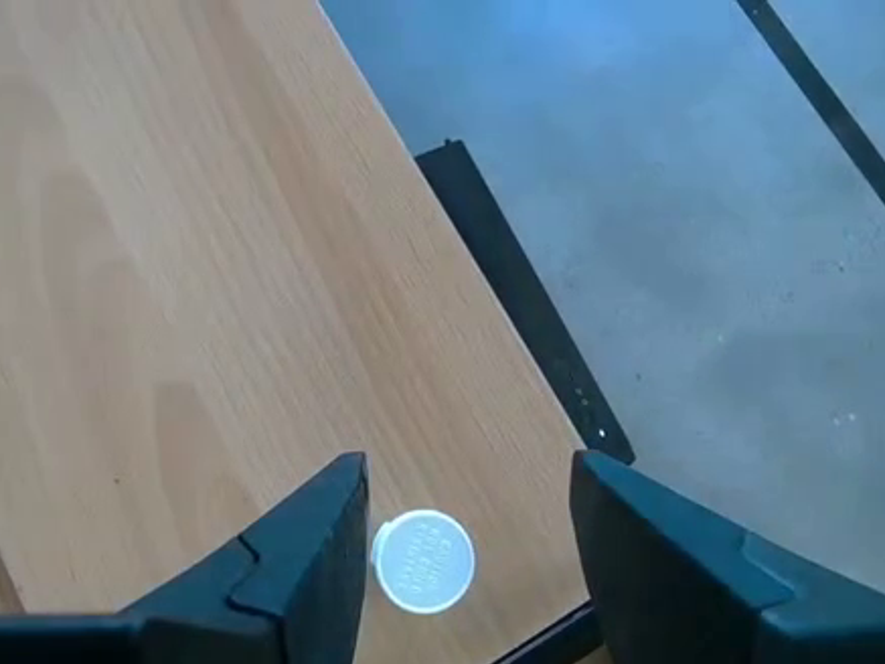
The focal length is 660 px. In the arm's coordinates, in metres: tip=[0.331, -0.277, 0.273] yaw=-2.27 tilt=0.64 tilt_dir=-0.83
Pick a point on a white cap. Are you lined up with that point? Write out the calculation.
White cap: at (420, 553)
Where the gripper would land if lowered straight down: (433, 504)
Gap right in the image: about -0.003 m
Gap up in the image: about -0.013 m
Image right, in the arm's axes = (cos(yaw), sin(yaw)) = (cos(-2.27), sin(-2.27)) = (-0.644, -0.765)
Image up, in the arm's axes = (-sin(yaw), cos(yaw)) = (0.765, -0.644)
Move = gap right * image right + gap up * image up = -0.003 * (-0.644, -0.765) + (-0.013) * (0.765, -0.644) = (-0.008, 0.011) m
New position = tip + move = (0.331, -0.277) + (-0.008, 0.011) = (0.323, -0.266) m
Length of the move = sqrt((-0.008)^2 + 0.011^2) = 0.014 m
Lined up (within 0.02 m)? 0.014 < 0.02, so yes
